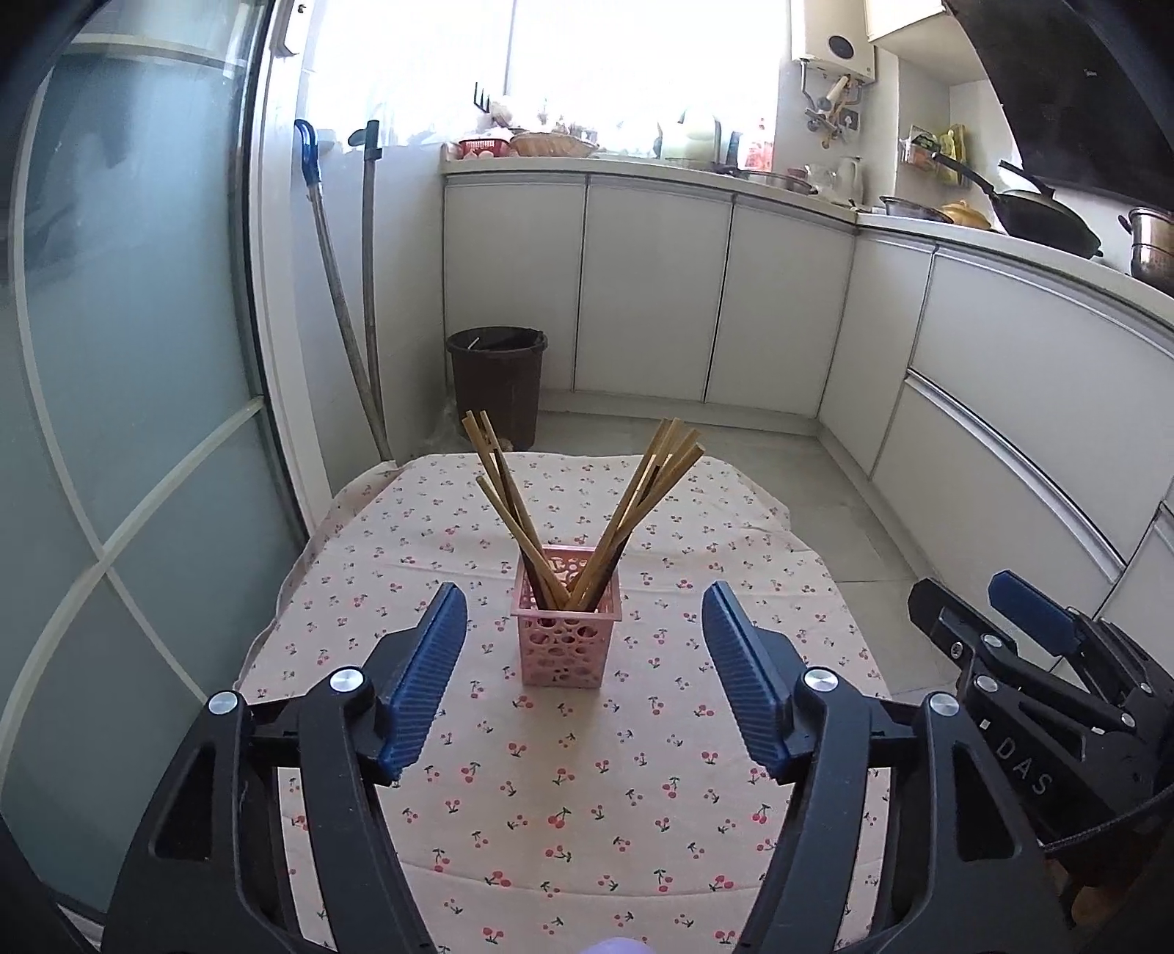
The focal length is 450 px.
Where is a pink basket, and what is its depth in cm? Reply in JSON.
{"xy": [564, 647], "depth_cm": 32.3}
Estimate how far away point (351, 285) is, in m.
0.700
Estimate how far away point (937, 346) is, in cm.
74.9
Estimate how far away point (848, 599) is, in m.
0.803
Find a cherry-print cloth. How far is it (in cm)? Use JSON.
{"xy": [552, 820], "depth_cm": 25.3}
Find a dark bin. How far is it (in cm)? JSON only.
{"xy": [495, 362], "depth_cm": 102.5}
